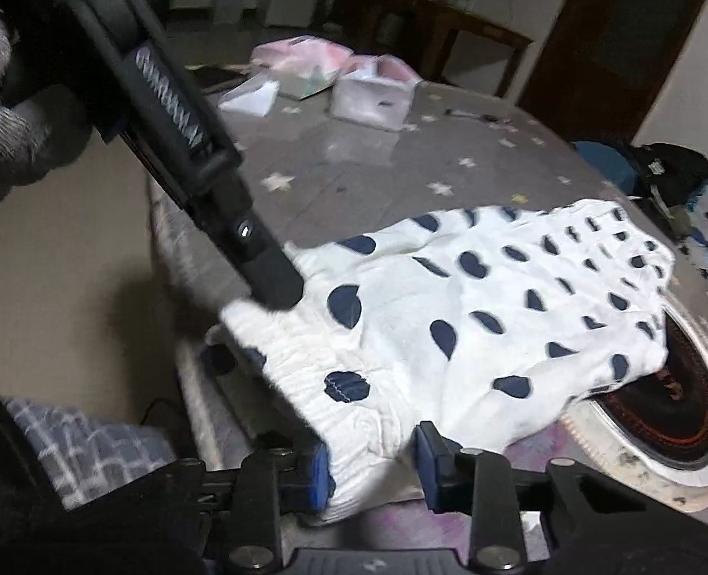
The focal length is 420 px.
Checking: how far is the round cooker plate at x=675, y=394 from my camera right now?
0.281 m
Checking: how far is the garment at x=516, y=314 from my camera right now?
0.259 m
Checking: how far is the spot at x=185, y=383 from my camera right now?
0.193 m
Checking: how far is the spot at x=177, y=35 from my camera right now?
3.128 m
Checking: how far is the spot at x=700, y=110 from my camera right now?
1.426 m
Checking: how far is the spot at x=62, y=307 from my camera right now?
0.930 m
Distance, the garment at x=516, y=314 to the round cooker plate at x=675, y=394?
0.191 m
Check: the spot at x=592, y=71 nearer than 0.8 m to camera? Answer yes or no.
No
